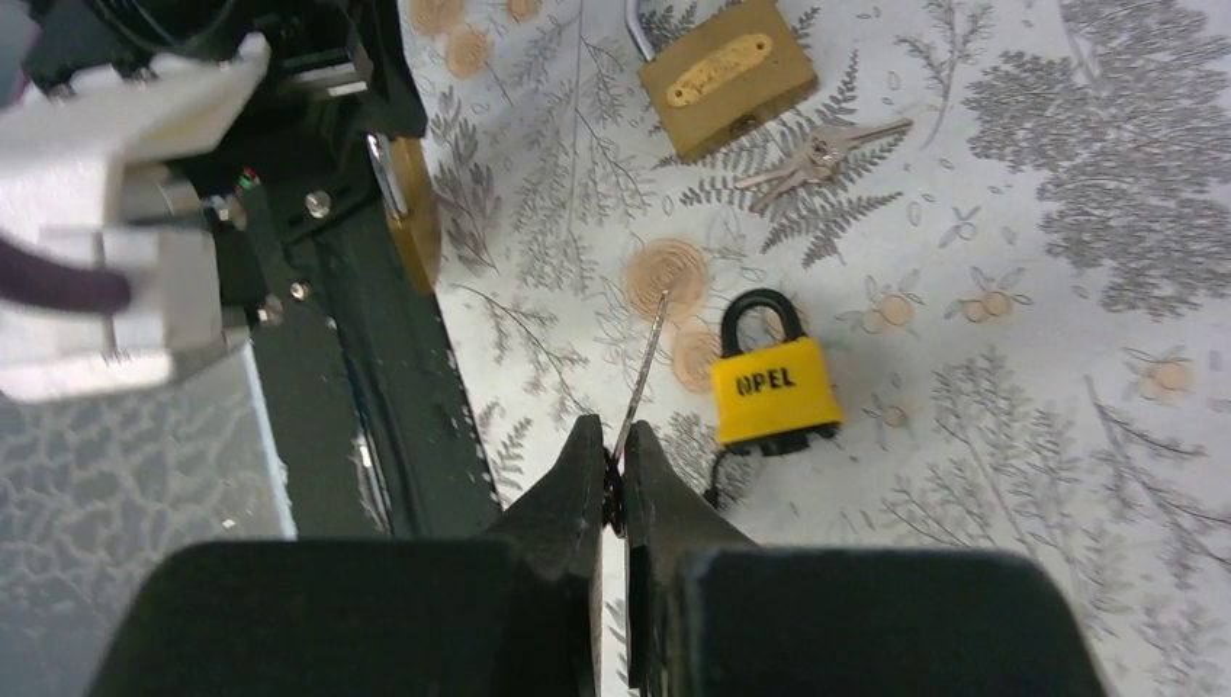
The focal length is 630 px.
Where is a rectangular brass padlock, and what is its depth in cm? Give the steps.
Pixel: (732, 73)
Opposite edges: (658, 114), (795, 38)
Size in pixels = √((795 - 658)² + (114 - 38)²) = 157 px
Real size ≈ 6.6 cm
Depth = focal length × real size / size in pixels = 630 × 6.6 / 157 = 26.5 cm
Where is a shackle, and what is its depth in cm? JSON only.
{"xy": [762, 296], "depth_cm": 26.0}
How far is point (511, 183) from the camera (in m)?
0.32
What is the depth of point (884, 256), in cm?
25.9
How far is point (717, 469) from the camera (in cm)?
25.8
